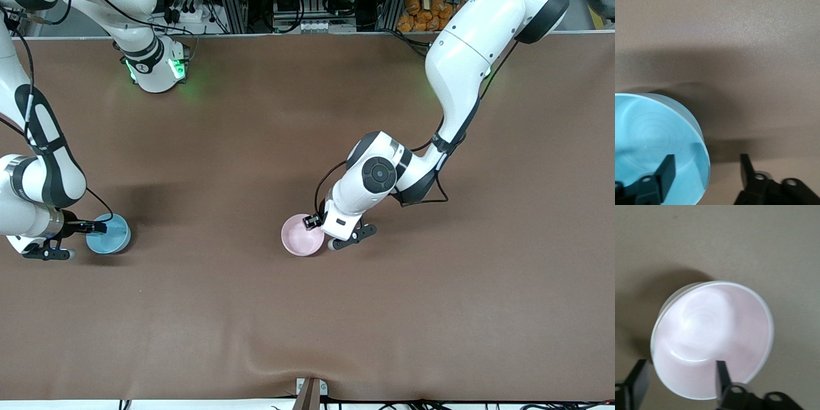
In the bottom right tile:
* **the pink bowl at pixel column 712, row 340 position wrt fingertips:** 3.0 cm to the right; 1.2 cm up; 7.0 cm forward
